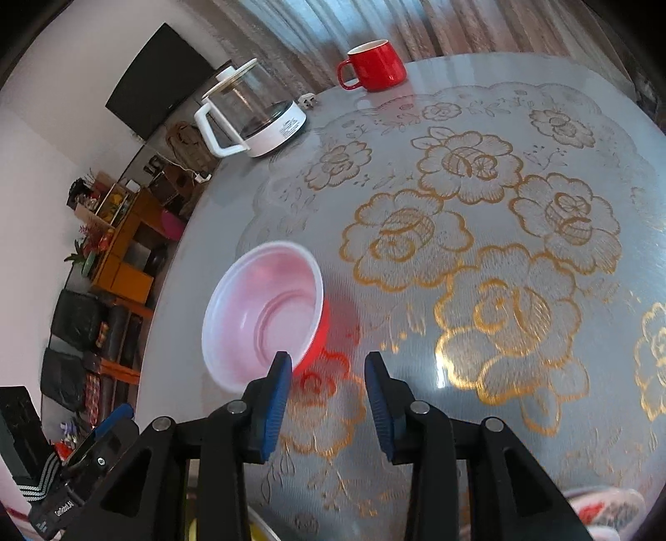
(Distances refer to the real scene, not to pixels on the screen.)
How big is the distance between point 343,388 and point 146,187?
117.47 inches

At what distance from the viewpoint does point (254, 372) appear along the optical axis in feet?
0.61

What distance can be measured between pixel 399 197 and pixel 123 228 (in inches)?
111.78

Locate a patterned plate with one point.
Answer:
(604,510)

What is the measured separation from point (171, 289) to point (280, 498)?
35.7cm

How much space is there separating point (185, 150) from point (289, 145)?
1.96 metres

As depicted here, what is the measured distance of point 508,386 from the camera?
0.12 meters

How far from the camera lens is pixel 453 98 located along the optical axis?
246 millimetres

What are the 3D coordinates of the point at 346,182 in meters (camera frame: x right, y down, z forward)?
(0.021, -0.118, 0.262)

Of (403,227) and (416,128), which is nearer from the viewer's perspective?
(403,227)

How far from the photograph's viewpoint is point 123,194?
2085 millimetres

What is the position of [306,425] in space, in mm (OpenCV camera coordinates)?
(-16, 100, 171)

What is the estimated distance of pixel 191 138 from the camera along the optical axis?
158.7 cm

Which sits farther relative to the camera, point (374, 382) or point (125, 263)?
point (125, 263)

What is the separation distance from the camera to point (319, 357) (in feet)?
0.63

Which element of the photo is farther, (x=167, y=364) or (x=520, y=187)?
(x=167, y=364)

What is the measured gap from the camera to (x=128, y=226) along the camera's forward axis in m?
2.02

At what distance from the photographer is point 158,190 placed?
2020 mm
